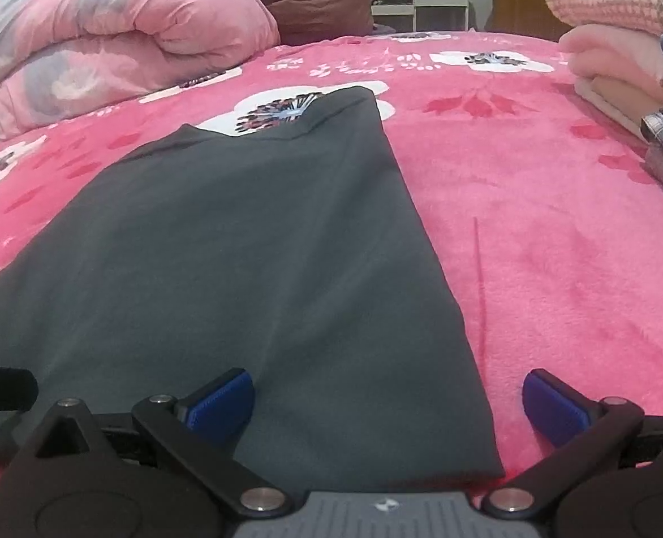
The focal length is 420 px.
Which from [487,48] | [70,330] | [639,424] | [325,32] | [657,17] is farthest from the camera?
[325,32]

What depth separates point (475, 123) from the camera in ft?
1.276

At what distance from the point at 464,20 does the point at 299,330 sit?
7.894ft

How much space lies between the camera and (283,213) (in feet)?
0.670

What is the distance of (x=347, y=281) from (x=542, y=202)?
0.161 m

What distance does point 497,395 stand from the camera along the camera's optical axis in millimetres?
133

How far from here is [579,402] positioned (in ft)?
0.286

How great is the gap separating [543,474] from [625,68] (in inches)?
17.93

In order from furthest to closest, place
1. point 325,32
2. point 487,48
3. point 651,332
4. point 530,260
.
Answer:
point 325,32 > point 487,48 > point 530,260 > point 651,332

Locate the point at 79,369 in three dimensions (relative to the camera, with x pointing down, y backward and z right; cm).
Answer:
(4.1, -15.0, -10.7)

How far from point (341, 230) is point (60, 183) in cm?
39.0

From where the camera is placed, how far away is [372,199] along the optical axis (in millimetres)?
203

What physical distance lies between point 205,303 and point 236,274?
0.74 inches

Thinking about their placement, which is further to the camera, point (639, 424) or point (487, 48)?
point (487, 48)

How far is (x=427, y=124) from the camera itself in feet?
1.281

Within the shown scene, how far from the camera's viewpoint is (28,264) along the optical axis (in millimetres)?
206

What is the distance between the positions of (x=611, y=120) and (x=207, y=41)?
72.3 cm

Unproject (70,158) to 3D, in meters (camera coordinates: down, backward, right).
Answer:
(-0.149, -0.483, -0.362)

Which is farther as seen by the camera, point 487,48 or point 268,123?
point 487,48

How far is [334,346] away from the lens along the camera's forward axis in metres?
0.143

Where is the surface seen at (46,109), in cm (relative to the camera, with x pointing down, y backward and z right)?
(-33.8, -70.8, -63.0)

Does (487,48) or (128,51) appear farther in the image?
(487,48)

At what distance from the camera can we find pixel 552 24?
78.30 inches
